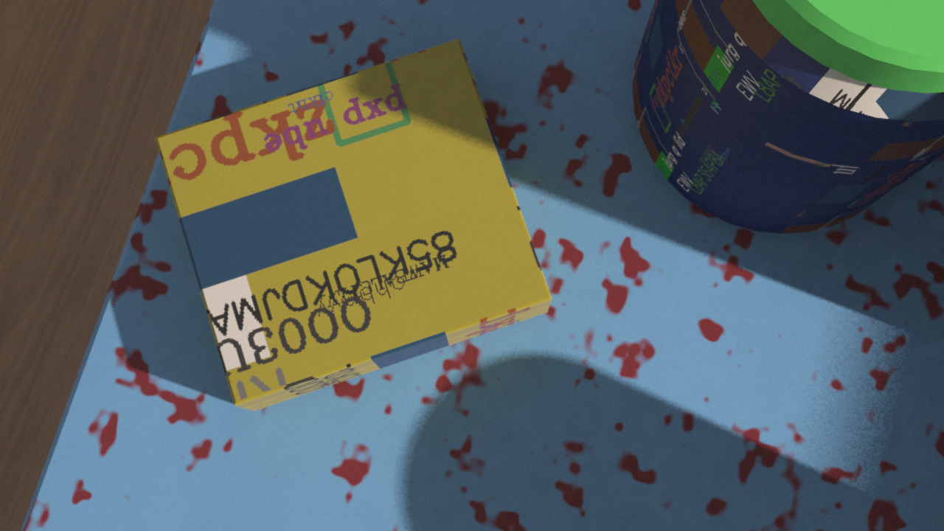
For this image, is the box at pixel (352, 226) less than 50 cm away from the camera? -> yes
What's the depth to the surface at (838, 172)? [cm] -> 26.5 cm
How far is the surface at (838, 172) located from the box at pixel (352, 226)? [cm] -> 12.6 cm
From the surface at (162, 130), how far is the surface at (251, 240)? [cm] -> 72.1 cm
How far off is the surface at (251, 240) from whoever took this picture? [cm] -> 31.0 cm
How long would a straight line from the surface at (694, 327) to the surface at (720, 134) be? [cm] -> 7.5 cm
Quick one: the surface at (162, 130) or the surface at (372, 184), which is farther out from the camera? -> the surface at (162, 130)
